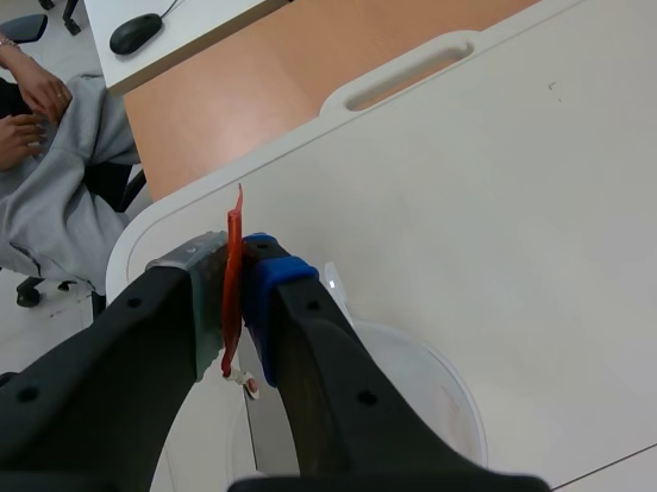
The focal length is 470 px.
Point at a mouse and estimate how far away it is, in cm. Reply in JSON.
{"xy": [139, 29], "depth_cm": 82.9}
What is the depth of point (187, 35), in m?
0.81
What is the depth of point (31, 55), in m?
2.37
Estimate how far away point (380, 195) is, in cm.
30.9
